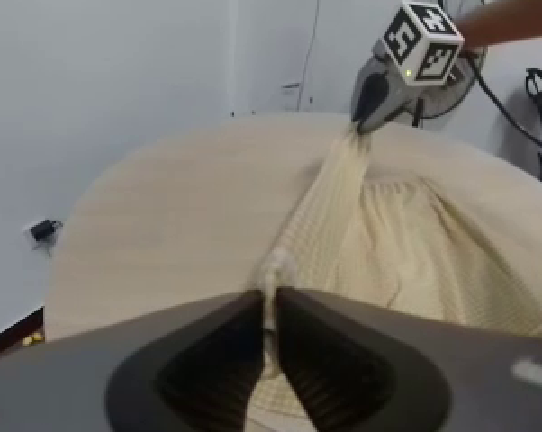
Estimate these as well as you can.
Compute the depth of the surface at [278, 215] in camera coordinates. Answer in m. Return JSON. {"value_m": 0.378}
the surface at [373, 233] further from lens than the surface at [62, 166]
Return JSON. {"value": false}
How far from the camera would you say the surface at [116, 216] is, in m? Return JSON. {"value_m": 0.344}
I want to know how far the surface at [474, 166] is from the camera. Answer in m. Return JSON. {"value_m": 0.554}
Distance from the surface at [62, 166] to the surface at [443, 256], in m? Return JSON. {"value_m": 0.977}
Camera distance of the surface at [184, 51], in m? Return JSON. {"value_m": 0.920}
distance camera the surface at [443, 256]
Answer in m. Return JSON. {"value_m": 0.312}
